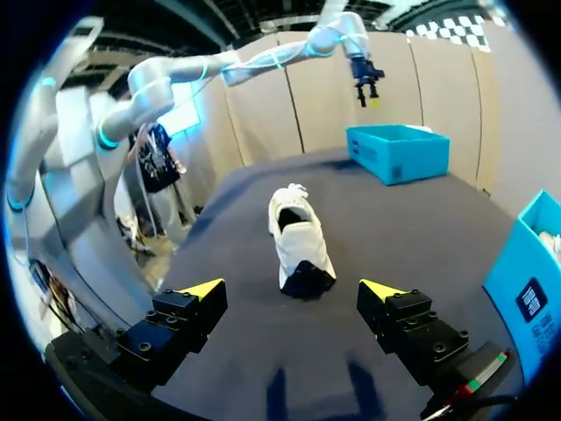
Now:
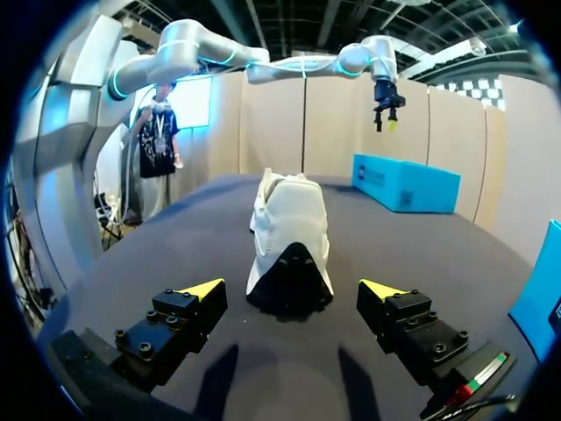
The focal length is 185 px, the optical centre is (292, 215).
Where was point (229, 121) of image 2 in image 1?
[218, 113]
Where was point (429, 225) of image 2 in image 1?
[421, 195]
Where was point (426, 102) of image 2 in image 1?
[409, 52]
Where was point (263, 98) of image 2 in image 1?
[245, 84]
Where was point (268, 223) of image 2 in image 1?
[284, 250]
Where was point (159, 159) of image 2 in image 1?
[162, 171]
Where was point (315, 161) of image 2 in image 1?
[312, 131]
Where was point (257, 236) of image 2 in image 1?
[279, 254]
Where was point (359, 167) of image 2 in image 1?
[353, 142]
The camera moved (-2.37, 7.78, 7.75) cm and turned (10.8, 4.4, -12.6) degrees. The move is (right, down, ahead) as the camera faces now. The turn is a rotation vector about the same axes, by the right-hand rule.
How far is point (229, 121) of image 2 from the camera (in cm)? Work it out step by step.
In image 1: (218, 113)
Lens distortion: too large to triangulate
Depth by eye ≈ 177.2 cm
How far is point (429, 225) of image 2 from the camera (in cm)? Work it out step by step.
In image 1: (421, 195)
Lens distortion: too large to triangulate
Depth by eye ≈ 37.6 cm
